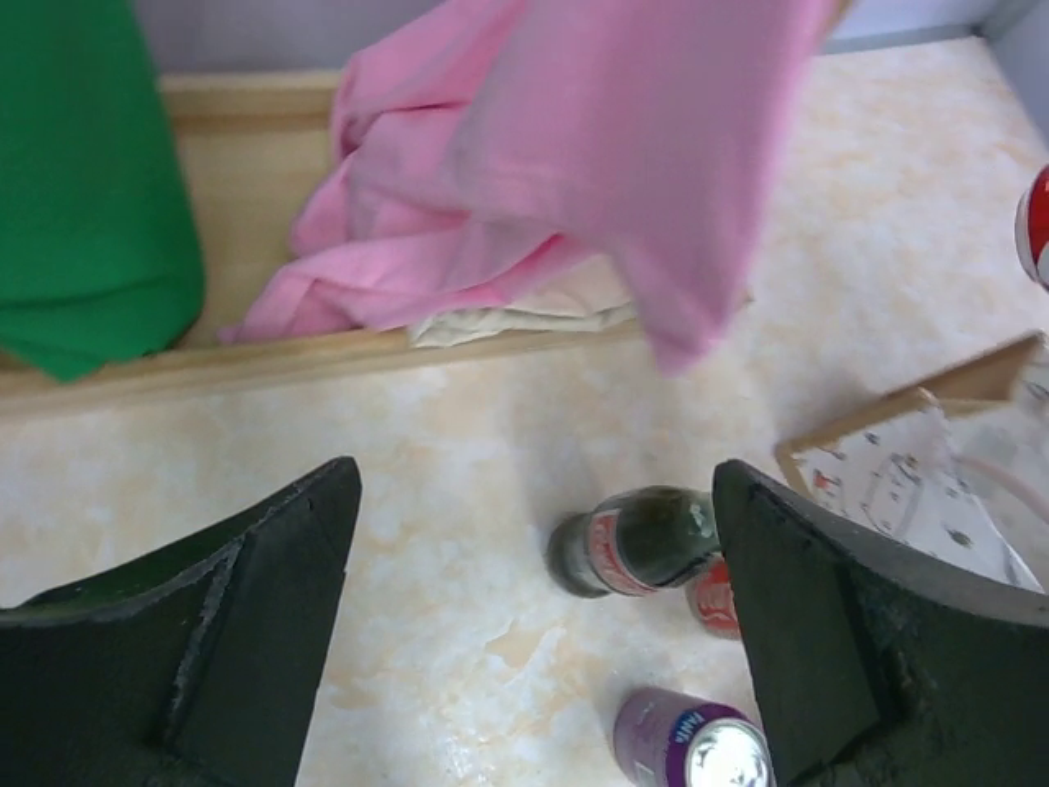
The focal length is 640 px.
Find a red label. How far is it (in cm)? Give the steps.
Position in the image: (602, 550)
Edge pixels: (594, 515), (632, 593)
Size in the image = √((632 − 594)² + (593 − 515)²) = 87 px
Actual size ≈ 4.7 cm
Distance = focal length × actual size / size in the image = 640 × 4.7 / 87 = 34.6 cm
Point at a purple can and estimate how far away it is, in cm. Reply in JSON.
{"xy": [676, 738], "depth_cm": 35.4}
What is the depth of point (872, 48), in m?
0.737
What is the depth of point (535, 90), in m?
0.209
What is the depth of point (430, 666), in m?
0.433
